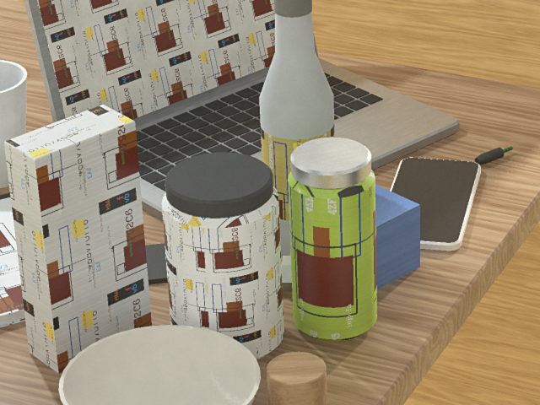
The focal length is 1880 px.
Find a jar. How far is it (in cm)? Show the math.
Location: (224, 249)
Edges: (218, 153), (226, 334)
Apparent size = sqrt((226 - 218)^2 + (334 - 153)^2) = 181 px
True size ≈ 13.6 cm
Depth = focal length * true size / apparent size = 1880 * 13.6 / 181 = 141.3 cm
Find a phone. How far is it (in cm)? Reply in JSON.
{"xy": [439, 197], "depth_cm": 162.7}
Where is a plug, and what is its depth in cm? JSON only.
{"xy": [492, 155], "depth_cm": 169.4}
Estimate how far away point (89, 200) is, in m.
1.383
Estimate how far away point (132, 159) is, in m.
1.397
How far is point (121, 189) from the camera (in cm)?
139.9
